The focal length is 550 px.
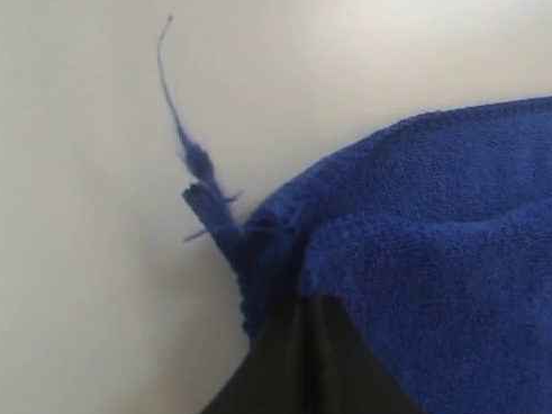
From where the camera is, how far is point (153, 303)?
14.8 cm

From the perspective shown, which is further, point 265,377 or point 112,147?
point 112,147

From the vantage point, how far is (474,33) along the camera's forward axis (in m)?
0.22

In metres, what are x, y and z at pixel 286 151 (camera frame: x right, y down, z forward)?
(0.003, -0.017, 0.172)

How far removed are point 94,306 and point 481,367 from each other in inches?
4.38

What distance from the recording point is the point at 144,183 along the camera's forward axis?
0.15 metres

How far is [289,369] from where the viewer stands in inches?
3.40

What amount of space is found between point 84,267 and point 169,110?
0.05 meters

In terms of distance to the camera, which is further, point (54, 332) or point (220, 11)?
point (220, 11)

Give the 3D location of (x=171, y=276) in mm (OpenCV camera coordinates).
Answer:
(-28, 19, 151)

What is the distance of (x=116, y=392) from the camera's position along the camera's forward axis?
0.462ft

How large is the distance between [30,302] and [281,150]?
0.08 metres

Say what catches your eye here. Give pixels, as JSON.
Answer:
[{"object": "loose thread", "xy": [182, 141]}]

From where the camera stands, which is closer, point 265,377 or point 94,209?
point 265,377

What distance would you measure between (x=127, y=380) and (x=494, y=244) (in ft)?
0.38

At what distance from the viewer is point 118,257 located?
0.479ft

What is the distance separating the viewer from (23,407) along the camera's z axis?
132mm

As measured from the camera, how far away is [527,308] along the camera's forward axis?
176 millimetres
